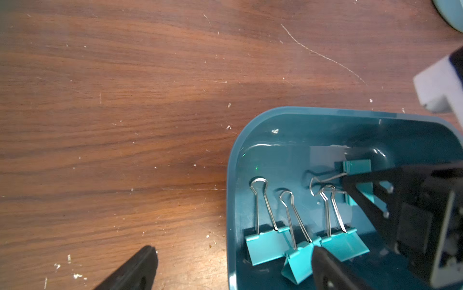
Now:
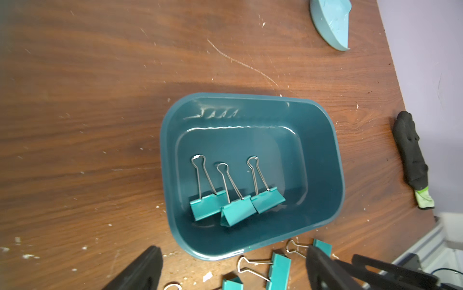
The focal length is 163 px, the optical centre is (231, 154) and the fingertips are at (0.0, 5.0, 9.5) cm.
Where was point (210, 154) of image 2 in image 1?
[273, 177]
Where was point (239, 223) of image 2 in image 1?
[306, 279]
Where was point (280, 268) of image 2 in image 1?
out of view
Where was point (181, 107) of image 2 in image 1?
[259, 124]
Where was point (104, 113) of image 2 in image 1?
[158, 120]
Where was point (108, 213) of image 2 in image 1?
[156, 239]
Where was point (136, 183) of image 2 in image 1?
[186, 206]
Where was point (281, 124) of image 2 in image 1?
[369, 144]
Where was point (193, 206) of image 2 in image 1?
[249, 244]
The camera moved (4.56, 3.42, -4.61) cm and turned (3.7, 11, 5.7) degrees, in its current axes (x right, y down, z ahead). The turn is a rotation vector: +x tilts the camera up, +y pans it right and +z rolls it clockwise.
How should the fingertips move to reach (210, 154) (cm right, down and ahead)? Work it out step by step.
In image 1: (273, 177)
Lens distortion: small
Corrected for the turn = (273, 177) rotated by (-3.7, -11, -5.7) degrees = (244, 184)
Shift in x = 244 - 210 = 34 px
Pixels from centre = 244 - 231 = 13 px
Depth = (focal length * move right - pixels from centre * move ahead) / shift = (163 * 4.56 - 13 * (-4.61)) / 34 = (743.28 - (-59.93)) / 34 = 803.21 / 34 = 23.6 cm
Right of the camera = (x - centre x) * depth / focal length = (210 - 231) * 23.6 / 163 = -3.0 cm
Down from the camera = (y - centre y) * depth / focal length = (154 - 154) * 23.6 / 163 = 0.0 cm
Offset = (right, down, depth) - fingertips = (-3.0, 0.0, 23.6) - (0.0, 5.0, 9.5) = (-3.0, -5.0, 14.1) cm
Between the fingers? no
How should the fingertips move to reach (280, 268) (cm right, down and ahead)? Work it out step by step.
In image 1: out of view, so can't triangulate
Depth by eye ≈ 24.8 cm
Right of the camera ≈ 7.5 cm
Down from the camera ≈ 16.1 cm
Offset = (right, down, depth) - fingertips = (7.5, 16.1, 24.8) - (0.0, 5.0, 9.5) = (7.5, 11.1, 15.3) cm
Between the fingers? no
